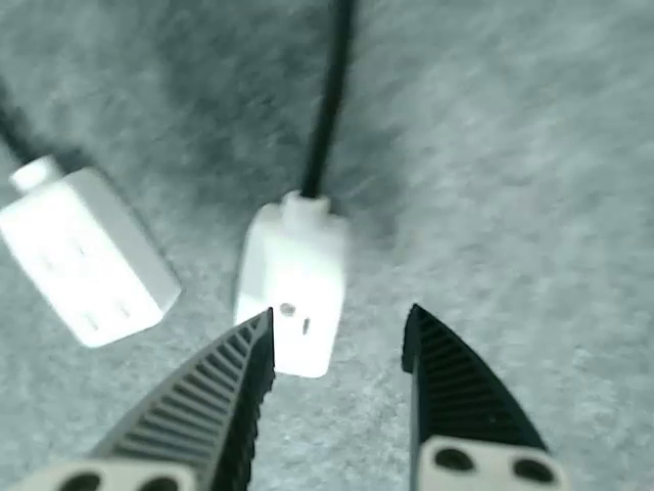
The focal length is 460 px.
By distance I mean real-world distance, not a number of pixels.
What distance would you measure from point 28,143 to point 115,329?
0.06 m

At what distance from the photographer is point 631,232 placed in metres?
0.14

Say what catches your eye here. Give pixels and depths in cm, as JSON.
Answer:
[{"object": "white outlet socket", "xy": [291, 296], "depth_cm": 13.1}]

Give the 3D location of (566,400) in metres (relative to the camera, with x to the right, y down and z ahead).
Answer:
(0.086, 0.055, 0.164)

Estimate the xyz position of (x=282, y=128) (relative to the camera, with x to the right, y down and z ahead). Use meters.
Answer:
(-0.012, -0.034, 0.134)

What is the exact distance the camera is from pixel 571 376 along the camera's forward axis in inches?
6.30

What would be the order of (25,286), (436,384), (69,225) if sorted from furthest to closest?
(25,286), (69,225), (436,384)

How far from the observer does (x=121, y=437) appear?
8.2cm

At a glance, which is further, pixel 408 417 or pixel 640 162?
pixel 408 417

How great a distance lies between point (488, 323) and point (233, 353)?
0.297 feet

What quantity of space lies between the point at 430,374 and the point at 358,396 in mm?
75

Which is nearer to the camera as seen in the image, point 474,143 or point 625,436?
point 474,143

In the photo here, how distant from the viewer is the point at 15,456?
0.625ft

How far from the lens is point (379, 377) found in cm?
16.5

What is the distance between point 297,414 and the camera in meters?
0.17

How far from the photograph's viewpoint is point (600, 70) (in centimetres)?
12.3

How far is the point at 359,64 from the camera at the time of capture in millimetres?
126

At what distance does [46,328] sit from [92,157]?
68 mm
